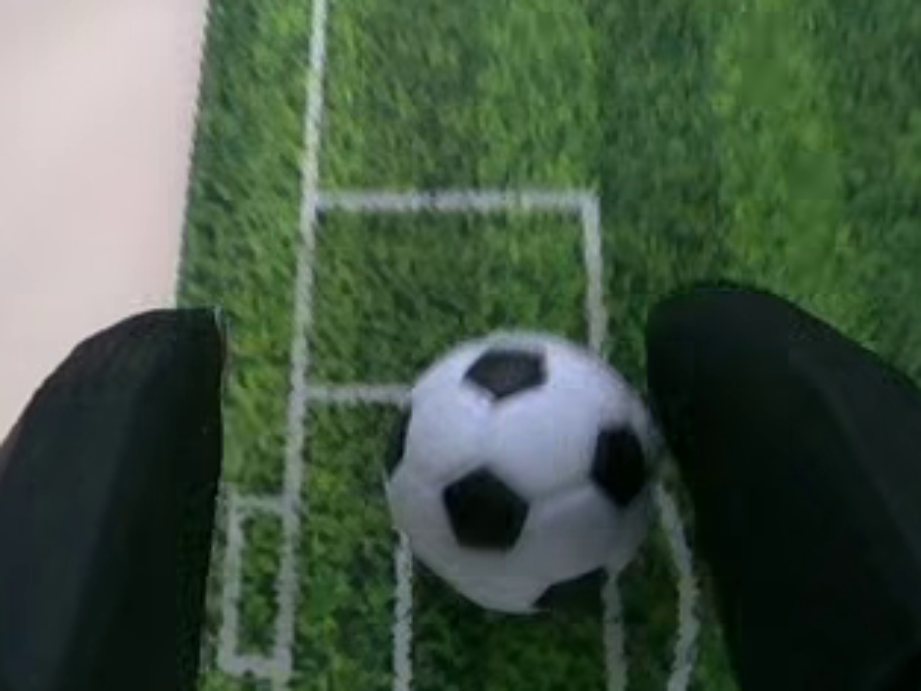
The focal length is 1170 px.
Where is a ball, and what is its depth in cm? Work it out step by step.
Pixel: (525, 445)
Endpoints: (416, 383), (630, 558)
Size in pixels = √((630 − 416)² + (558 − 383)²) = 276 px
Physical size ≈ 2.3 cm
Distance from the camera = focal length × physical size / size in pixels = 1170 × 2.3 / 276 = 9.8 cm
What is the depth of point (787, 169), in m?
0.123
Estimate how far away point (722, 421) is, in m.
0.083
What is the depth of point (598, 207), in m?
0.122
